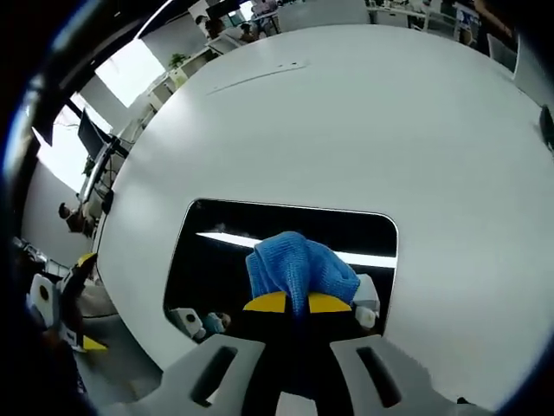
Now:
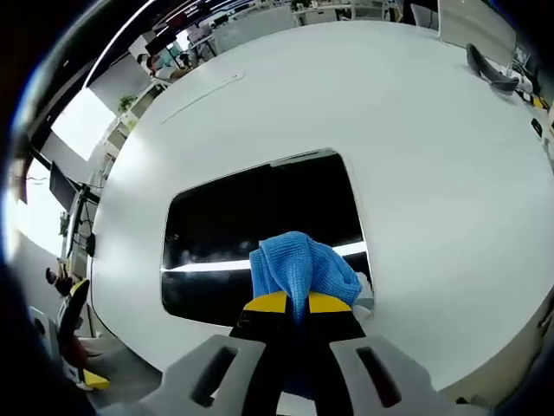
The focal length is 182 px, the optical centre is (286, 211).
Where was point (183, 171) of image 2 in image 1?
[214, 166]
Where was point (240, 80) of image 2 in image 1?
[301, 70]
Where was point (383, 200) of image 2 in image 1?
[419, 295]
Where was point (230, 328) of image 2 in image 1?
hidden
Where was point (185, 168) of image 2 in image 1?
[218, 164]
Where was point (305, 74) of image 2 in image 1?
[377, 87]
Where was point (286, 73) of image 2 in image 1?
[356, 78]
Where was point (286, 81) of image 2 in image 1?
[354, 89]
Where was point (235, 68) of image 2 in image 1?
[298, 53]
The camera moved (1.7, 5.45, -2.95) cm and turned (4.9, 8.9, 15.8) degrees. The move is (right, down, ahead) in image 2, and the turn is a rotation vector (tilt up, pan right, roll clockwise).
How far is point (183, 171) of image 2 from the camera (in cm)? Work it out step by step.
Same point in image 1: (214, 166)
Lens distortion: too large to triangulate
Depth by eye: about 25.0 cm
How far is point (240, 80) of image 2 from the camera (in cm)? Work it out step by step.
Same point in image 1: (301, 70)
Lens distortion: too large to triangulate
Depth by eye: about 34.2 cm
